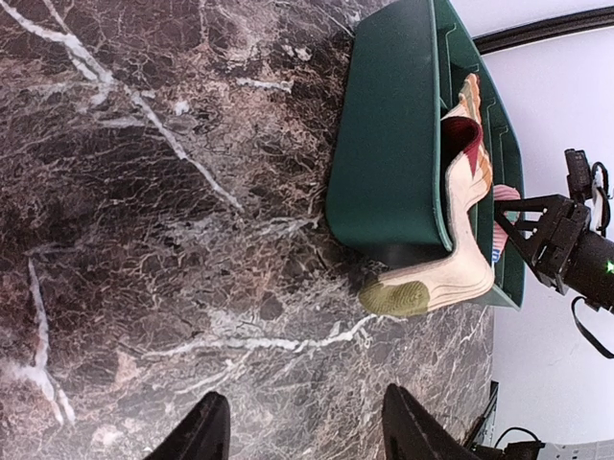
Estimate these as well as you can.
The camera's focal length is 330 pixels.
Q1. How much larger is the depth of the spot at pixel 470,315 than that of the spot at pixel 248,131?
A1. 24.5 cm

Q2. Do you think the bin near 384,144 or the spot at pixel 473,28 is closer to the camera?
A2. the bin near 384,144

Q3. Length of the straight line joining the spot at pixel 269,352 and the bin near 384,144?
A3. 13.6 cm

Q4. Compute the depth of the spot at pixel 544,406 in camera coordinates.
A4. 50.6 cm

